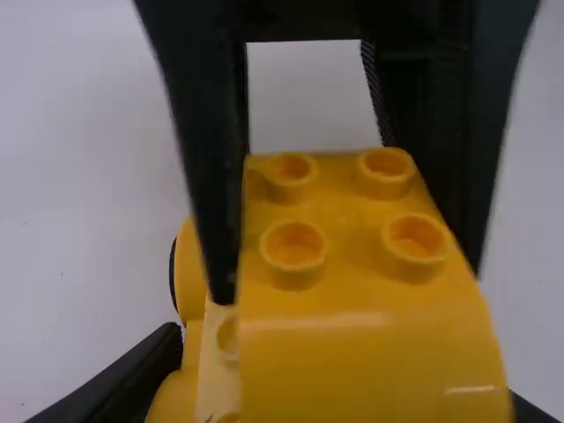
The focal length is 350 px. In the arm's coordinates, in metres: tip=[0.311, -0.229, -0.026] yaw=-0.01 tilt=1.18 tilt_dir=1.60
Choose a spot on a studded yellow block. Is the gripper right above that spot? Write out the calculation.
Studded yellow block: at (352, 231)
Where the gripper would land: (291, 339)
Gap right in the picture ≈ 0.015 m
Gap up in the picture ≈ -0.003 m
Picture right, in the arm's axes = (cos(yaw), sin(yaw)) = (cos(-0.01), sin(-0.01)) = (1.000, -0.010)
Picture up, in the arm's axes = (-sin(yaw), cos(yaw)) = (0.010, 1.000)
Move = gap right × picture right + gap up × picture up = 0.015 × (1.000, -0.010) + (-0.003) × (0.010, 1.000) = (0.015, -0.003) m
New position = tip + move = (0.311, -0.229) + (0.015, -0.003) = (0.326, -0.232) m
Distance to move = √(0.015² + (-0.003)²) = 0.015 m
Lined up (within 0.02 m)? 0.015 < 0.02, so yes
